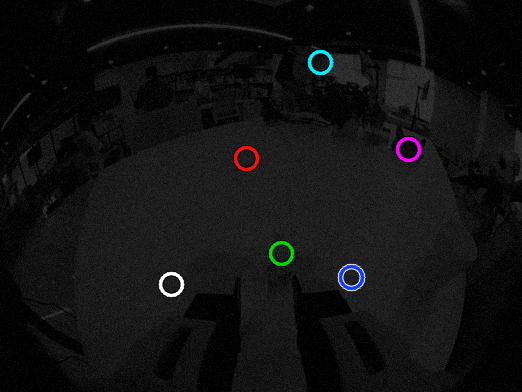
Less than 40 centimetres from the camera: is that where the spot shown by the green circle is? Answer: yep
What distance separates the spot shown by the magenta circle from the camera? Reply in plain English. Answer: About 56.9 centimetres.
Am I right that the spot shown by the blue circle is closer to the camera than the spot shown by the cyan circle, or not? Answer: yep
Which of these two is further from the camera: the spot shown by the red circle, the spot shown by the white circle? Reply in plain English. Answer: The spot shown by the red circle is the more distant one.
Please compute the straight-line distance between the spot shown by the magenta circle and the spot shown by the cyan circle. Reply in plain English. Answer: It comes to 624.9 centimetres.
